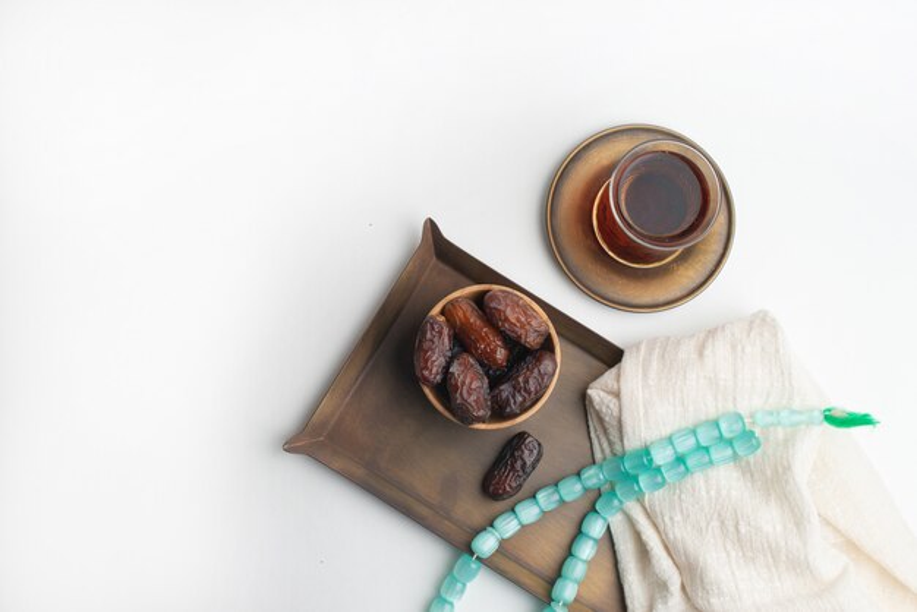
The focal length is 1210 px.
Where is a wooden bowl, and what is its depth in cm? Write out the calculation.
Pixel: (548, 344)
Opposite edges: (484, 428), (506, 287)
Size in pixels = sqrt((506 - 484)^2 + (428 - 287)^2) = 143 px
True size: about 8.2 cm
Depth = focal length * true size / size in pixels = 1210 * 8.2 / 143 = 69.4 cm
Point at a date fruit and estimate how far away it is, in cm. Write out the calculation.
Pixel: (468, 390)
Opposite edges: (460, 355), (475, 422)
Size in pixels = sqrt((475 - 460)^2 + (422 - 355)^2) = 69 px
True size: about 3.9 cm
Depth = focal length * true size / size in pixels = 1210 * 3.9 / 69 = 68.4 cm
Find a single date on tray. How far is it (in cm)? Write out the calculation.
Pixel: (513, 466)
Opposite edges: (491, 498), (533, 437)
Size in pixels = sqrt((533 - 491)^2 + (498 - 437)^2) = 74 px
True size: about 4.4 cm
Depth = focal length * true size / size in pixels = 1210 * 4.4 / 74 = 71.9 cm
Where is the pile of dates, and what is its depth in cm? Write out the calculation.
Pixel: (487, 356)
Opposite edges: (415, 343), (555, 371)
Size in pixels = sqrt((555 - 415)^2 + (371 - 343)^2) = 143 px
True size: about 8.2 cm
Depth = focal length * true size / size in pixels = 1210 * 8.2 / 143 = 69.4 cm
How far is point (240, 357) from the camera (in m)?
0.762
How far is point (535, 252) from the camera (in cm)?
76.5
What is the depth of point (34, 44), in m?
0.783
